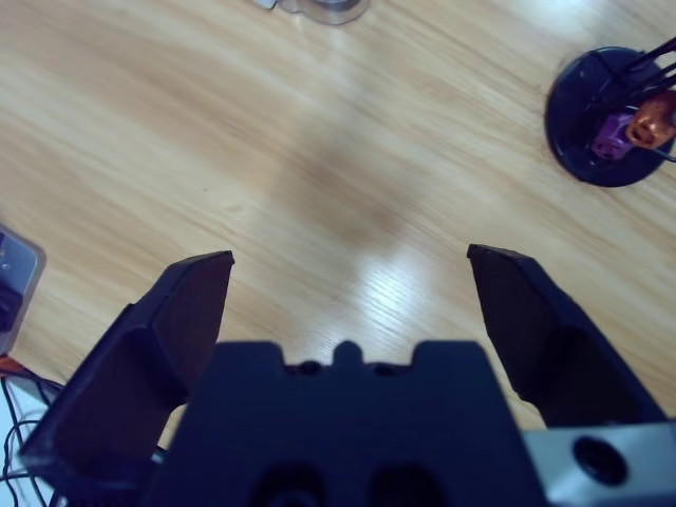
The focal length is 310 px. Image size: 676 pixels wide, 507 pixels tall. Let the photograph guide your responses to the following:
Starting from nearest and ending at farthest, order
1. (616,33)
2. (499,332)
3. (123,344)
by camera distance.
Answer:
(123,344)
(499,332)
(616,33)

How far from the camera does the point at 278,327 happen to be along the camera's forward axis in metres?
0.28

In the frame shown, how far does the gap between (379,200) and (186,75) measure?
0.621 ft

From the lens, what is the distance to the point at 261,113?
258 millimetres

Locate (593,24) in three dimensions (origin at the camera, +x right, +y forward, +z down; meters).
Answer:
(0.201, 0.245, -0.198)

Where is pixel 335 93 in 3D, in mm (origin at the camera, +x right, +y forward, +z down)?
(-9, 256, -142)

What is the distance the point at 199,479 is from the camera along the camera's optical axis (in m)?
0.04

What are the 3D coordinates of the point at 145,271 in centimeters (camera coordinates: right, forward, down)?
(-17.6, 27.4, 0.4)

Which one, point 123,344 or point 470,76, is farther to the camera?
point 470,76

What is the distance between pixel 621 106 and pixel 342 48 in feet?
0.69

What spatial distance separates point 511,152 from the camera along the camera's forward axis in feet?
0.85

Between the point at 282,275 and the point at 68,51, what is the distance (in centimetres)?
26.4

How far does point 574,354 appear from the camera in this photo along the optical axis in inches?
2.90

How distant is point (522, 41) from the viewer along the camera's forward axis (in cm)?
24.8

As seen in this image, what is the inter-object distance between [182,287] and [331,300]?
19.3 centimetres

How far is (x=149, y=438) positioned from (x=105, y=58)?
0.32 metres

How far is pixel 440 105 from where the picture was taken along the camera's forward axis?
255 millimetres

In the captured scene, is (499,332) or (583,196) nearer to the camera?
(499,332)

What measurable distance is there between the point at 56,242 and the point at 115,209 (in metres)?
0.06

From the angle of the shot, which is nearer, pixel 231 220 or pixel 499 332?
pixel 499 332

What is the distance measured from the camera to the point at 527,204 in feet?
0.86

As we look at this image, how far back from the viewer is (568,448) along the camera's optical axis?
0.05 m

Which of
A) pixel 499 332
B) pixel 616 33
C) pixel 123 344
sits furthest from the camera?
pixel 616 33
